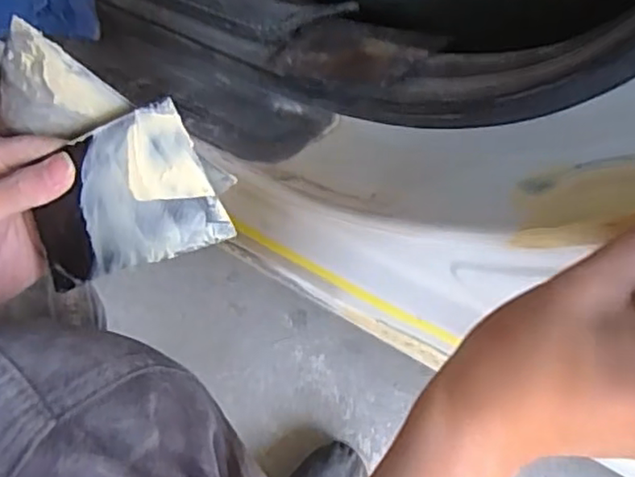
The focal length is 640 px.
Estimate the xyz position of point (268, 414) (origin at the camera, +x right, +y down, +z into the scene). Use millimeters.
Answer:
(-56, 202, 732)

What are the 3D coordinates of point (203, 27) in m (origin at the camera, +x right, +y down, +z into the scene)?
(-0.095, -0.176, 0.534)

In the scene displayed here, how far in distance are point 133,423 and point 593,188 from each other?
0.872ft

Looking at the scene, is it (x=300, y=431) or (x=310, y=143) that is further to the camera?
(x=300, y=431)

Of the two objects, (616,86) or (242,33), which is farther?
(242,33)

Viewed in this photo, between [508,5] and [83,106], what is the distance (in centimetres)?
31.5

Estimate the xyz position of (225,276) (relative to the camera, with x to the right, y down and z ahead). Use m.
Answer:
(-0.119, 0.049, 0.824)

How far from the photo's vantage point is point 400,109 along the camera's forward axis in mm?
454

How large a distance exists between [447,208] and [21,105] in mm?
267

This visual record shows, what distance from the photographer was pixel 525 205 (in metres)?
0.386

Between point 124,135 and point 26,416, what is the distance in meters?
0.146

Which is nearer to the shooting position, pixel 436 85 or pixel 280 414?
pixel 436 85

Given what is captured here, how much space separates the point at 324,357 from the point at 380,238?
12.61 inches

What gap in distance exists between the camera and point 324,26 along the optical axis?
1.693 feet

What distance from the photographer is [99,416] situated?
25.3 centimetres

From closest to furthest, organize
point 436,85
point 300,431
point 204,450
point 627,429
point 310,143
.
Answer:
point 627,429 < point 204,450 < point 436,85 < point 310,143 < point 300,431

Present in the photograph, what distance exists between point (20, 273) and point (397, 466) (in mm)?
253

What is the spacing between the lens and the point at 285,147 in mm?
512

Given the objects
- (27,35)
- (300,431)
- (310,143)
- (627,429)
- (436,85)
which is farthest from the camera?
(300,431)

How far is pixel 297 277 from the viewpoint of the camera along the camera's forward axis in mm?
513

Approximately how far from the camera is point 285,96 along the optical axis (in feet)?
1.698

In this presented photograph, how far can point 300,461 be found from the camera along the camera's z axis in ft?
2.319

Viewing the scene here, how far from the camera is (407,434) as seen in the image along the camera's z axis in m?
0.268
